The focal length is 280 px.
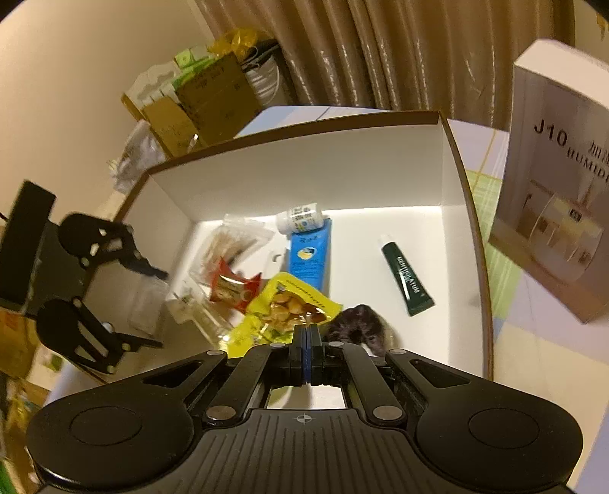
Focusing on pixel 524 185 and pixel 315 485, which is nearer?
pixel 315 485

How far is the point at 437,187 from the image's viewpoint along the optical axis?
25.5 cm

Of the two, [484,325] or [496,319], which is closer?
[484,325]

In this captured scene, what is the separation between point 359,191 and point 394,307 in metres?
0.124

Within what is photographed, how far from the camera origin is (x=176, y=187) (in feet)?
1.085

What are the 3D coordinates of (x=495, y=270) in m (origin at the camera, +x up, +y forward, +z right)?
(-0.007, 0.220, 0.177)

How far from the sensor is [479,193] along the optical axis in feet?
0.882

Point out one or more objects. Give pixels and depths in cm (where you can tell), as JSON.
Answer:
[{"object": "humidifier carton", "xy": [552, 182]}, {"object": "box", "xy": [304, 171], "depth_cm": 27.5}, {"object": "brown curtain", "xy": [380, 49], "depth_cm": 94.4}]

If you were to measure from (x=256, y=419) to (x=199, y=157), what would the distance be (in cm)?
29.2

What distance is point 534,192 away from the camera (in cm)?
14.9

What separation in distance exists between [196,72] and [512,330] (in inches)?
46.95

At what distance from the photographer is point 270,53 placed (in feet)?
3.646

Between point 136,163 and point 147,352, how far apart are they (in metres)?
0.930

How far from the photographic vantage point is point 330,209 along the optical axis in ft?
1.043

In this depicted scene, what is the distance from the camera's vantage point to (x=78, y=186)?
1147mm

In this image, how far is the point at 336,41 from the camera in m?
0.989

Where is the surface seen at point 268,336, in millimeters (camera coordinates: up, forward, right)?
(-59, 222, -29)
